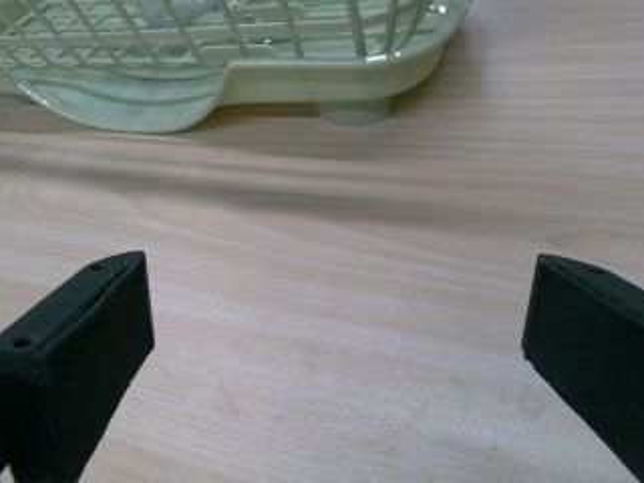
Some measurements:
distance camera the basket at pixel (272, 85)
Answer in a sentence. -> The depth of the basket at pixel (272, 85) is 0.233 m.
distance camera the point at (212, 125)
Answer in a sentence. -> The depth of the point at (212, 125) is 0.277 m.
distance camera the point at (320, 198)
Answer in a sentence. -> The depth of the point at (320, 198) is 0.223 m.
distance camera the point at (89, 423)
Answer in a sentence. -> The depth of the point at (89, 423) is 0.069 m.
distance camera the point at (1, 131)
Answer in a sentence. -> The depth of the point at (1, 131) is 0.324 m.
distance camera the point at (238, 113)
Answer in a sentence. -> The depth of the point at (238, 113) is 0.279 m.
